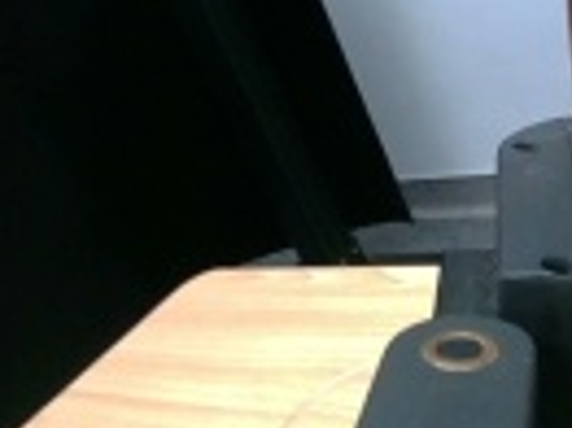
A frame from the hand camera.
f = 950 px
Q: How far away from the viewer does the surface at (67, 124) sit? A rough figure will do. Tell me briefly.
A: 1.7 metres or so.
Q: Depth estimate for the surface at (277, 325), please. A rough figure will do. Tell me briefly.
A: Roughly 0.6 metres from the viewpoint.
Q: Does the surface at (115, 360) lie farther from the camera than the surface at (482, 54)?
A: no
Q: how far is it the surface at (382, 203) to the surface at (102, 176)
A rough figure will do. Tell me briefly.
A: Best guess: 0.5 metres.
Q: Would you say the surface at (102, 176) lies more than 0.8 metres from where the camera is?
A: yes
